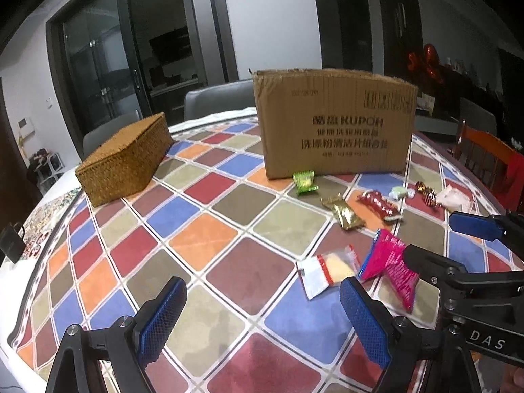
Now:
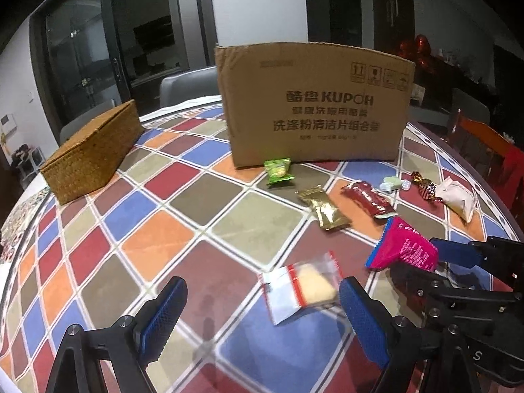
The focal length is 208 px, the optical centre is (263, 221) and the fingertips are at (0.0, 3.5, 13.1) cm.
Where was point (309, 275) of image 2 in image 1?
[334, 262]
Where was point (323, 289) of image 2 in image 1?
[345, 272]
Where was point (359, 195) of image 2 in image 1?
[371, 202]
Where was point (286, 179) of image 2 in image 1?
[312, 189]
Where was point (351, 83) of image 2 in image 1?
[364, 108]
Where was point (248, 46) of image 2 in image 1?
[281, 76]
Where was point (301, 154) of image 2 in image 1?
[323, 167]
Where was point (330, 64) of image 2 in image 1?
[347, 92]
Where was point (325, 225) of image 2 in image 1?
[345, 225]
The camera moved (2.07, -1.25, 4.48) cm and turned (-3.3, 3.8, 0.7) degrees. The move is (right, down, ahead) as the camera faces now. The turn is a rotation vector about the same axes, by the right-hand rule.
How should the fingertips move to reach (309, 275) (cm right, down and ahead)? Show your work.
Same point in image 1: (334, 262)
Lens distortion: small
With the camera's turn undone = (334, 262) rotated by (3.3, -3.8, -0.7) degrees = (319, 248)
Parallax in y = 248 − 275 = -27 px
Pixels from centre = 248 − 221 = 27 px
Depth = (focal length × move down − pixels from centre × move ahead) ÷ parallax = (208 × (-1.25) − 27 × 4.48) ÷ (-27) = (-260 − 120.96) ÷ (-27) = -380.96 ÷ (-27) = 14.1 cm
Right of the camera ≈ 3.3 cm
Down from the camera ≈ 3.8 cm
Offset = (right, down, depth) − fingertips = (3.3, 3.8, 14.1) − (0.0, 3.5, 13.1) = (3.3, 0.3, 1.0) cm
Would the fingertips close on that exact spot? maybe
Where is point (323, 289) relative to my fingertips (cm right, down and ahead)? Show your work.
Same point in image 1: (345, 272)
Lens distortion: small
With the camera's turn undone = (345, 272) rotated by (3.3, -3.8, -0.7) degrees = (329, 258)
Parallax in y = 258 − 289 = -31 px
Pixels from centre = 258 − 221 = 37 px
Depth = (focal length × move down − pixels from centre × move ahead) ÷ parallax = (208 × (-1.25) − 37 × 4.48) ÷ (-31) = (-260 − 165.76) ÷ (-31) = -425.76 ÷ (-31) = 13.7 cm
Right of the camera ≈ 4.2 cm
Down from the camera ≈ 4.8 cm
Offset = (right, down, depth) − fingertips = (4.2, 4.8, 13.7) − (0.0, 3.5, 13.1) = (4.2, 1.3, 0.6) cm
Would the fingertips close on that exact spot? maybe
